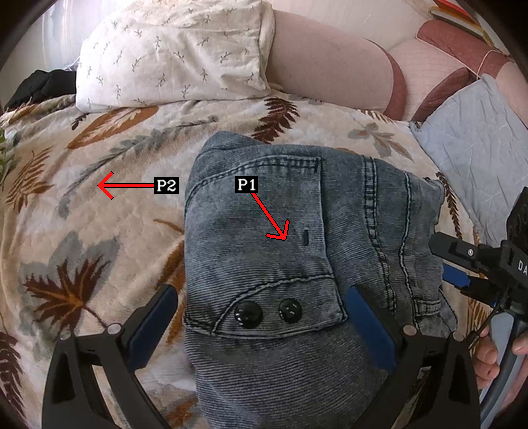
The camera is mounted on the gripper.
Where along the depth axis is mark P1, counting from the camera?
4.8 inches
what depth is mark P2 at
6.4 inches
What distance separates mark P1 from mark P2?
7.8 inches
